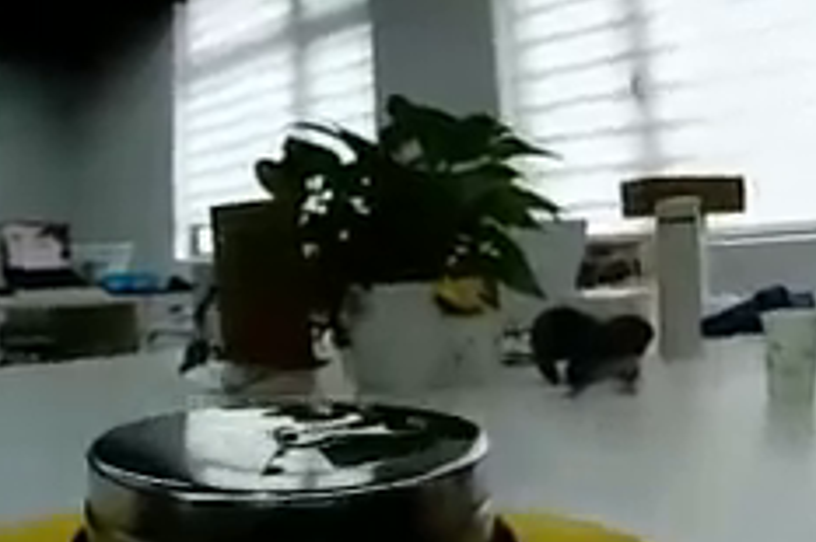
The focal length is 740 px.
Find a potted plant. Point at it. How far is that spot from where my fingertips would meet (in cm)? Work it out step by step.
Where the fingertips would meet: pixel (286, 479), depth ≈ 12.4 cm
Potted plant: pixel (404, 215), depth ≈ 90.2 cm
Forward = object depth - fingertip depth = 90.2 - 12.4 = 77.8 cm
Right of the fingertips ≈ 13.1 cm
Down from the fingertips ≈ -2.8 cm
Total distance = √(forward² + right² + down²) = √(77.8² + 13.1² + (-2.8)²) = 78.9 cm
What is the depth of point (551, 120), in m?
2.565
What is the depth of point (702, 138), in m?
2.117
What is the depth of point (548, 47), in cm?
257.7
